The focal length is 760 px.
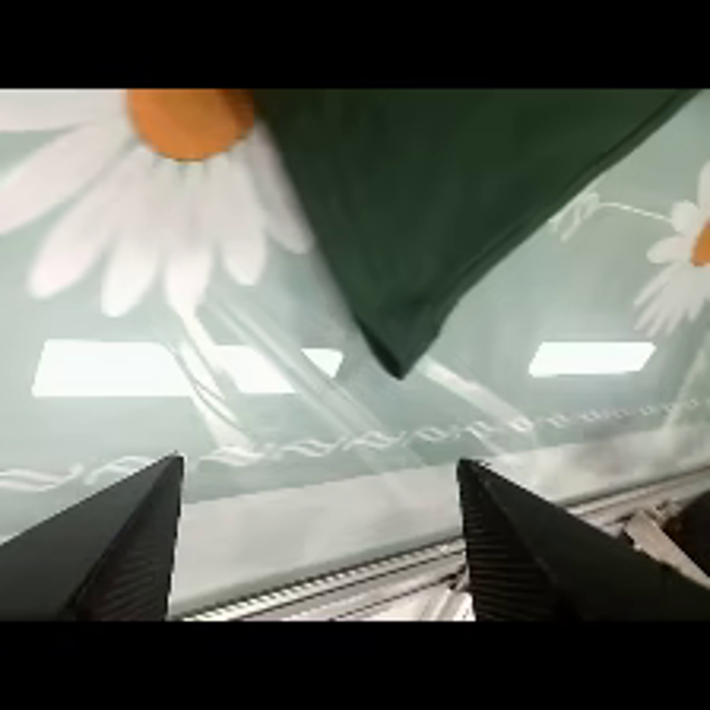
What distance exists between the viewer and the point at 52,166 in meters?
0.173

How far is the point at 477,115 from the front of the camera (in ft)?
0.797

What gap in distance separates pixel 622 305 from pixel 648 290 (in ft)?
0.063

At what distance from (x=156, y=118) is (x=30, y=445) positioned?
0.094m

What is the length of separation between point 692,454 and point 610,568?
0.574 meters

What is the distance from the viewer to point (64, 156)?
17.3 cm

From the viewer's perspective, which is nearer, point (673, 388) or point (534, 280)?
point (534, 280)

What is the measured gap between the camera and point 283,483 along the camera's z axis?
0.948ft

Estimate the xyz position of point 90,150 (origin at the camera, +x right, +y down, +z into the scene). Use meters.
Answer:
(-0.055, -0.050, 0.176)

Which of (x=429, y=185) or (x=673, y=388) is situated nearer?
(x=429, y=185)

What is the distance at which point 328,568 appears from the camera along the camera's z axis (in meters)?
0.345

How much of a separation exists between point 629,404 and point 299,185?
31.3cm

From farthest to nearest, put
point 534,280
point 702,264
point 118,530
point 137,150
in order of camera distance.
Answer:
point 702,264 → point 534,280 → point 137,150 → point 118,530

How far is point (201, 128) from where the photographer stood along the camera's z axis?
0.189 m

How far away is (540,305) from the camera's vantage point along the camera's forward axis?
1.087 ft

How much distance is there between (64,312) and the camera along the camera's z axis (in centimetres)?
19.3

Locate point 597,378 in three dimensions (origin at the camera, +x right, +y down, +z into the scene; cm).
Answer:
(14.3, 0.6, 40.8)

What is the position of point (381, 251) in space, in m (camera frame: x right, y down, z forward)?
(0.017, -0.038, 0.249)

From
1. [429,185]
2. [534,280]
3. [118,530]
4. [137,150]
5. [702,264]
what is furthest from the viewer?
[702,264]

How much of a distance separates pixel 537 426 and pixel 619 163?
144 millimetres

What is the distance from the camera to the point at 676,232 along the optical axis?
37.1cm

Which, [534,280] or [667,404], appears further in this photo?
[667,404]

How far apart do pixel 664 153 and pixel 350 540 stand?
0.710ft
